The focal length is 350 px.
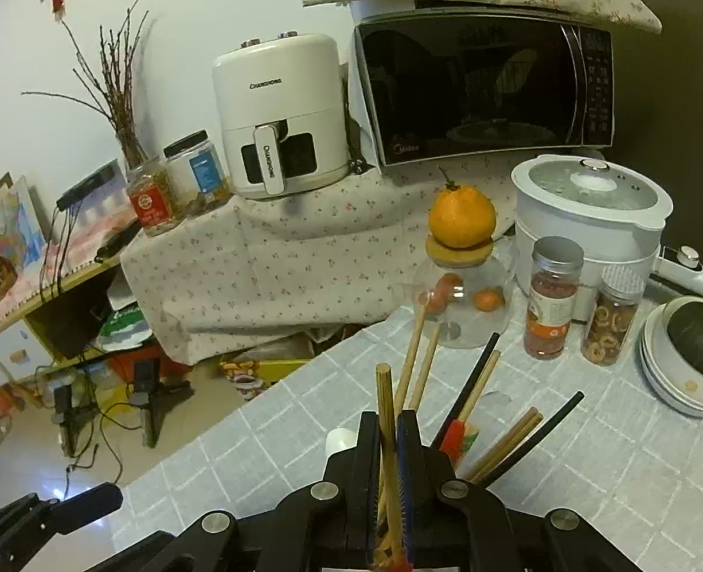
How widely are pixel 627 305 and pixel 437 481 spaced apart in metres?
0.358

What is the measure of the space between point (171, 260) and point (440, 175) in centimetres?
53.7

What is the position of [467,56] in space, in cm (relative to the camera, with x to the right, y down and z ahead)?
(16.0, -35.4, 43.2)

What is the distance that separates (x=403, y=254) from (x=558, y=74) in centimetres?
44.3

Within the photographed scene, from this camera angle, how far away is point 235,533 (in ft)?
0.199

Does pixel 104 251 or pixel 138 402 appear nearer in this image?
pixel 104 251

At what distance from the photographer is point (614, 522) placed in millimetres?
206

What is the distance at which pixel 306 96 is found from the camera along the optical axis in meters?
0.531

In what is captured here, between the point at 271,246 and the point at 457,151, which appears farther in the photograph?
the point at 271,246

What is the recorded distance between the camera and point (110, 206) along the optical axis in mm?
842

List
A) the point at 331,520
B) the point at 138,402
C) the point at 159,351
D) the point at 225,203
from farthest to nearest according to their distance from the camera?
the point at 159,351 > the point at 138,402 > the point at 225,203 > the point at 331,520

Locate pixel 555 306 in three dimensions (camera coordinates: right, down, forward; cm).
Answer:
(22.0, 1.8, 33.9)

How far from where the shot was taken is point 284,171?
1.913ft

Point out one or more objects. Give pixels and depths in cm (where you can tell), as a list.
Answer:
- air fryer [279,116]: 53.3 cm
- white cooker [589,214]: 31.8 cm
- wooden chopstick [386,404]

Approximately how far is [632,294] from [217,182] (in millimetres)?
681

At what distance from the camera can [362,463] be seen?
0.086m

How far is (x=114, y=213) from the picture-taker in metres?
0.761

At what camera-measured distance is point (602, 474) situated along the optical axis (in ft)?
0.819
